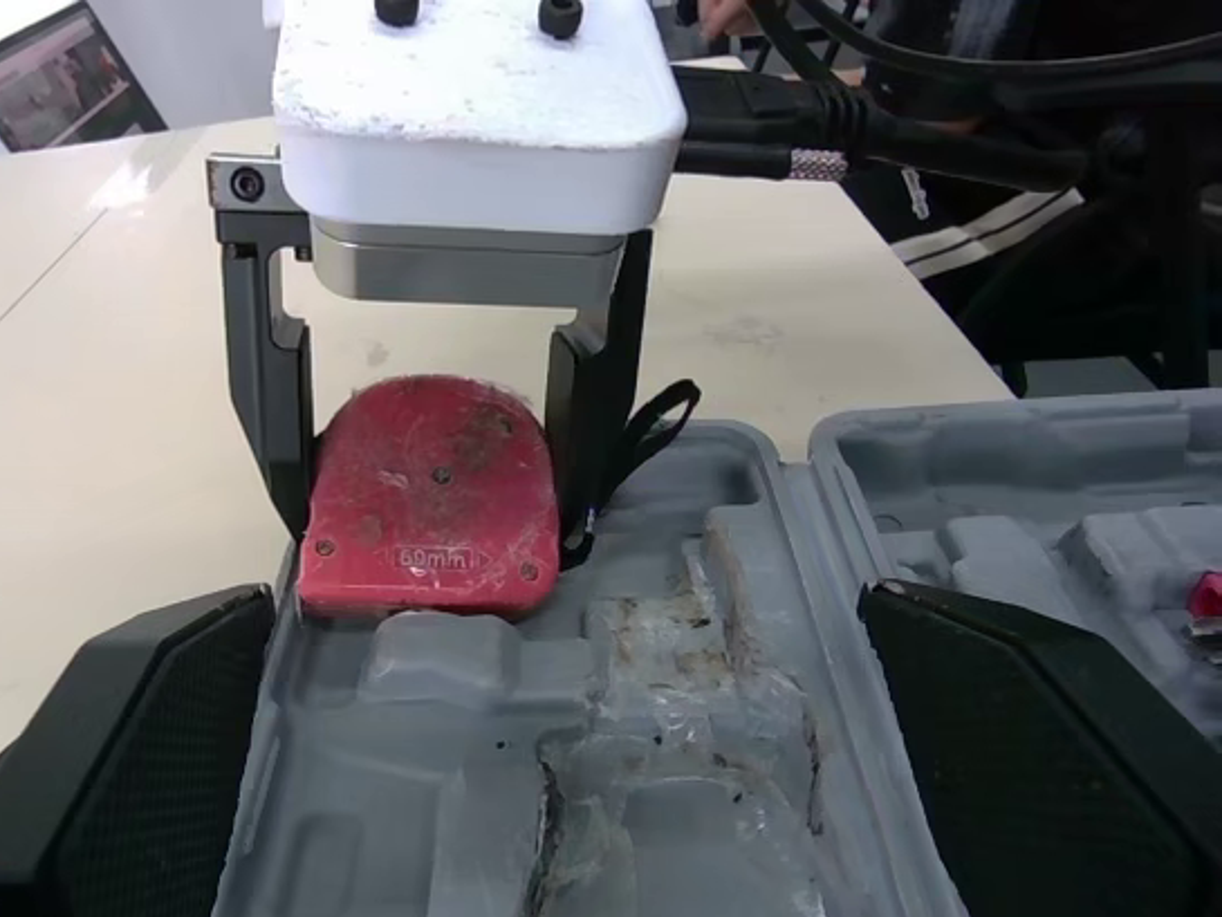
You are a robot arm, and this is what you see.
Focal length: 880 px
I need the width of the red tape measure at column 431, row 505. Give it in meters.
0.055

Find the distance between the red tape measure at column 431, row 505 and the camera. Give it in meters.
0.199

